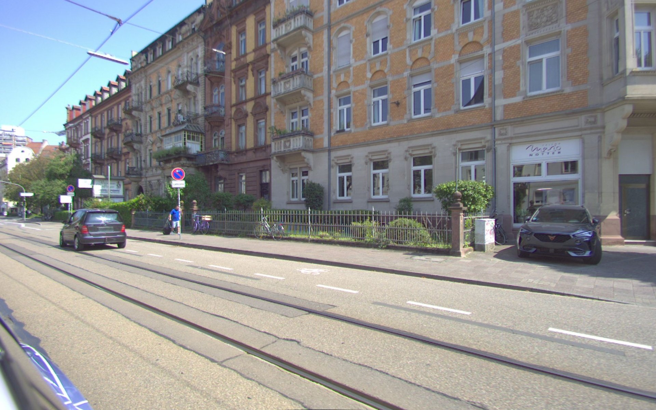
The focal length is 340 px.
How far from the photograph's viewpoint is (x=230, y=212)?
1805 cm

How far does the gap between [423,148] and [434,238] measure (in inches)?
290

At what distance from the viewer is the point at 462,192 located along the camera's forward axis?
12.3 m

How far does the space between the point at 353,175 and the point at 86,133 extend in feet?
161

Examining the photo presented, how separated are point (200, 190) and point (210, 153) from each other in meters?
6.16

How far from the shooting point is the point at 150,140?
37.5m

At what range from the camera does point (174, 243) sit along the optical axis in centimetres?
1591

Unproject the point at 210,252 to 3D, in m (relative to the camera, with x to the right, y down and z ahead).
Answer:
(-3.95, 1.67, 12.00)

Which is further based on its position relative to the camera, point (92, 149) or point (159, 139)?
point (92, 149)

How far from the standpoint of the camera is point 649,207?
41.9ft

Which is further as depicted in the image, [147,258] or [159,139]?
[159,139]

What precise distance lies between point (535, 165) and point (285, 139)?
14.1 meters

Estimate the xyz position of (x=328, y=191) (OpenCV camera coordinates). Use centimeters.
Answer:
(35, -71, 2102)

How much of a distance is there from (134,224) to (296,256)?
6.76 meters

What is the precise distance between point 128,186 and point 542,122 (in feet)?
141

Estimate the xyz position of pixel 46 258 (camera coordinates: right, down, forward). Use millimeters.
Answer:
(-8170, 1563, 10091)

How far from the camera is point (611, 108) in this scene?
12.2 metres

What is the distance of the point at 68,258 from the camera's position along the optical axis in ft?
33.1

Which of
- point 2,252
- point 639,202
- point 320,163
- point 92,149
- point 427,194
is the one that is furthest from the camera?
point 92,149

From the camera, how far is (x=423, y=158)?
798 inches

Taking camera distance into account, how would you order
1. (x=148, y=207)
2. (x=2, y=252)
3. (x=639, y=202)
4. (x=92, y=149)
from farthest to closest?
1. (x=92, y=149)
2. (x=148, y=207)
3. (x=639, y=202)
4. (x=2, y=252)

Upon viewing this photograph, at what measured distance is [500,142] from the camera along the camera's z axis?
48.2 feet

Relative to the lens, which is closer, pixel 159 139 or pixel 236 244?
pixel 236 244
